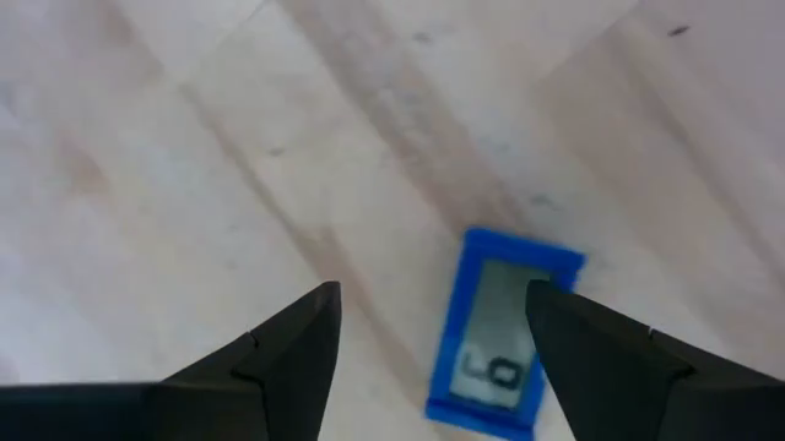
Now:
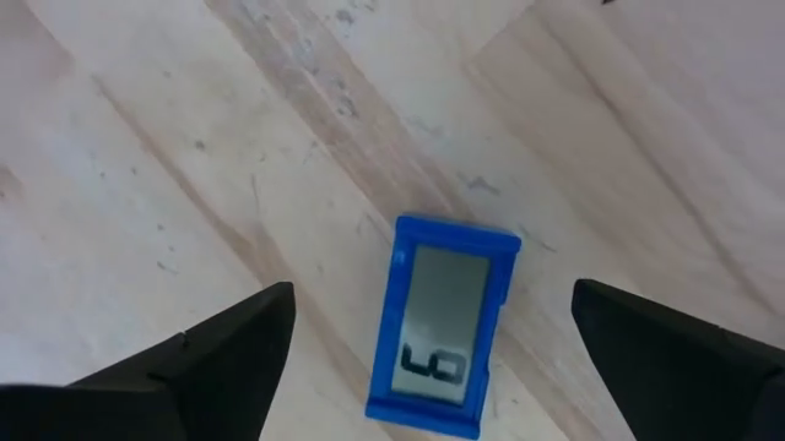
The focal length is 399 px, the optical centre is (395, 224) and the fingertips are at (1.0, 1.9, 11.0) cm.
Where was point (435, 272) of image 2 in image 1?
[500, 284]
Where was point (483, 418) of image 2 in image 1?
[537, 423]
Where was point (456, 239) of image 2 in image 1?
[522, 252]
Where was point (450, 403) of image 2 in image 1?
[505, 408]
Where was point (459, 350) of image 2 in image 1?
[517, 358]
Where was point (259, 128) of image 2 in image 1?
[334, 139]
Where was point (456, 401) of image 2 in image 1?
[511, 405]
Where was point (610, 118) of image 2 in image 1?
[673, 142]
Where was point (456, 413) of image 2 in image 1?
[510, 417]
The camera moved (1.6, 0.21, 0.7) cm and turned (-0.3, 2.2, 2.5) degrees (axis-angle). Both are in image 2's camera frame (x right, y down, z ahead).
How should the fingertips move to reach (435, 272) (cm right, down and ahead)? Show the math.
Same point in image 1: (500, 284)
Lens distortion: small
Corrected for the turn = (500, 284) rotated by (0.3, -2.2, -2.5) degrees = (486, 277)
Disparity in x = 486 - 435 = 51 px
Pixels from centre = 486 - 395 = 91 px
Depth = (focal length × move right - pixels from centre × move ahead) / disparity = (399 × 1.6 - 91 × 0.7) / 51 = (638.4 - 63.7) / 51 = 574.7 / 51 = 11.3 cm
Right of the camera = (x - centre x) × depth / focal length = (435 - 395) × 11.3 / 399 = 1.1 cm
Down from the camera = (y - centre y) × depth / focal length = (272 - 224) × 11.3 / 399 = 1.4 cm
Offset = (right, down, depth) - fingertips = (1.1, 1.4, 11.3) - (1.0, 1.9, 11.0) = (0.1, -0.5, 0.3) cm
Would closing now pinch that exact spot? maybe
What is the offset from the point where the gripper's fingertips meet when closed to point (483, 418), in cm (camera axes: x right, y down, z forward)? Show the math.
Same point in image 1: (537, 423)
Lens distortion: small
Corrected for the turn = (537, 423) rotated by (0.3, -2.2, -2.5) degrees = (528, 412)
Disparity in x = 528 - 483 = 45 px
Pixels from centre = 528 - 395 = 133 px
Depth = (focal length × move right - pixels from centre × move ahead) / disparity = (399 × 1.6 - 133 × 0.7) / 45 = (638.4 - 93.1) / 45 = 545.3 / 45 = 12.1 cm
Right of the camera = (x - centre x) × depth / focal length = (483 - 395) × 12.1 / 399 = 2.7 cm
Down from the camera = (y - centre y) × depth / focal length = (418 - 224) × 12.1 / 399 = 5.9 cm
Offset = (right, down, depth) - fingertips = (2.7, 5.9, 12.1) - (1.0, 1.9, 11.0) = (1.7, 4.0, 1.1) cm
Would closing now pinch that exact spot? no
